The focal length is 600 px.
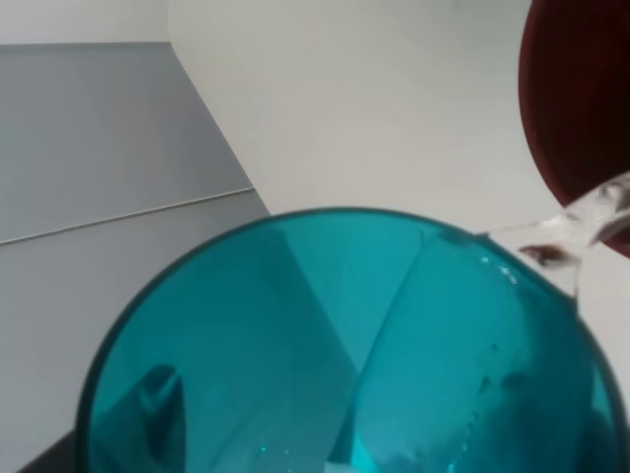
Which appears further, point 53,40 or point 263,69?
point 53,40

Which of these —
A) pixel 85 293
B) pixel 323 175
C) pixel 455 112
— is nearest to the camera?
pixel 455 112

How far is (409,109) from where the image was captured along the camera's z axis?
0.324m

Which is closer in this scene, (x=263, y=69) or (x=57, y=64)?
(x=263, y=69)

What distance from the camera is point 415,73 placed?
0.313 meters

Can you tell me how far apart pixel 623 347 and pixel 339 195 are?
21.5cm

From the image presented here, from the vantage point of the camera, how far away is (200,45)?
576 millimetres

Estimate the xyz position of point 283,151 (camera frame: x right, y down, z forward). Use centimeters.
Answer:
(-2.4, -6.4, 46.9)

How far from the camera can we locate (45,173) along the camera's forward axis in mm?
562

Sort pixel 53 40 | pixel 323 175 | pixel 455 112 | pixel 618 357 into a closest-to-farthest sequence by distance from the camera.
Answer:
pixel 618 357 → pixel 455 112 → pixel 323 175 → pixel 53 40

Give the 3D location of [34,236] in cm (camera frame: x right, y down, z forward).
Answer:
(-24.4, 0.3, 52.9)

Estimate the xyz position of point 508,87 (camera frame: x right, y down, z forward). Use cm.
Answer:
(8.4, -6.3, 26.1)

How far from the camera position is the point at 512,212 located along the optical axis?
0.898 feet

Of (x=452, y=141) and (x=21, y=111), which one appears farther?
(x=21, y=111)

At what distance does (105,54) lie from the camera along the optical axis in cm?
65.4

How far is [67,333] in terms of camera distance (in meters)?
0.497

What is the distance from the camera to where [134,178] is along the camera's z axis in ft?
1.929

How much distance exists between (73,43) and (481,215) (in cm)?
52.5

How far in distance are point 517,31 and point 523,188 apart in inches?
2.62

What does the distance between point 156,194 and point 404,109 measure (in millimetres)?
330

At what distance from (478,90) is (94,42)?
0.509 metres

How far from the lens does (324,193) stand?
42.7cm

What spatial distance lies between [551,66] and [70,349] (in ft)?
1.457
